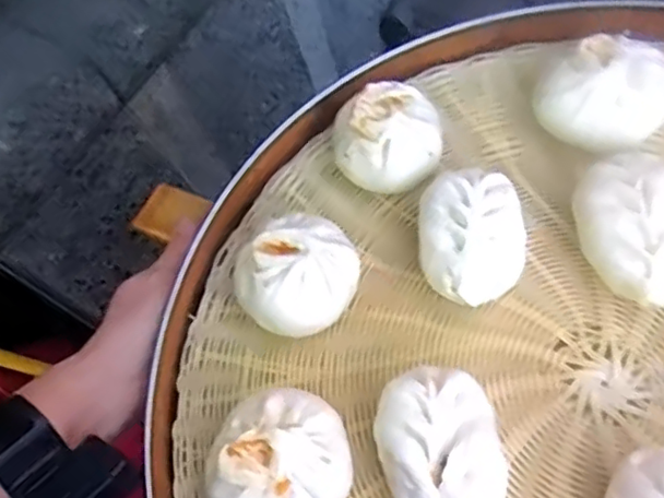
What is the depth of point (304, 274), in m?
0.37
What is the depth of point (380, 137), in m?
0.40
